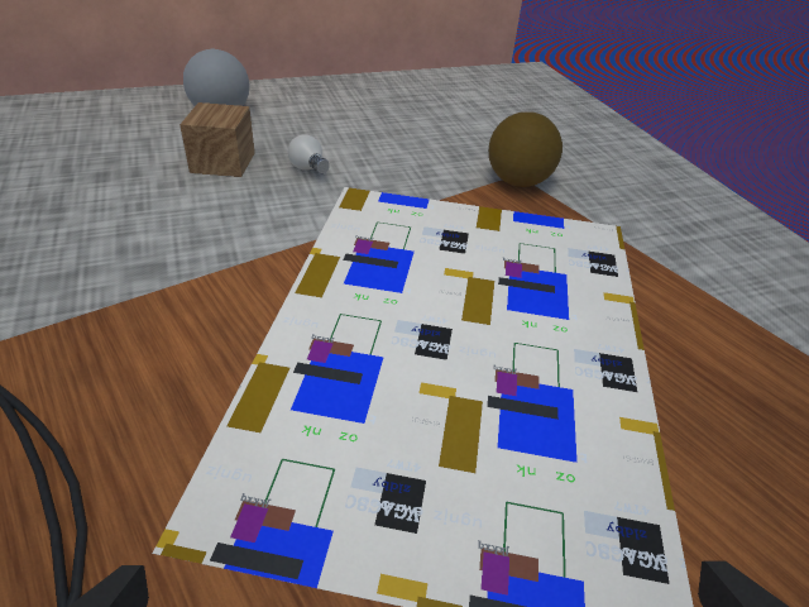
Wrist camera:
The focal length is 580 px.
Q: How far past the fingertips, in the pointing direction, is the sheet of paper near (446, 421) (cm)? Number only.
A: 17.7
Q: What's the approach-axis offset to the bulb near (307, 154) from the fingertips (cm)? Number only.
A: 37.6
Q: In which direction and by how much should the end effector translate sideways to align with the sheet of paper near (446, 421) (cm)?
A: right: 1.6
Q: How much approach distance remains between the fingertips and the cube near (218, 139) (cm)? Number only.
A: 36.2
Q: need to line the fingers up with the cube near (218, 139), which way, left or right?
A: left
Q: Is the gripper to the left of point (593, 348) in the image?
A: yes
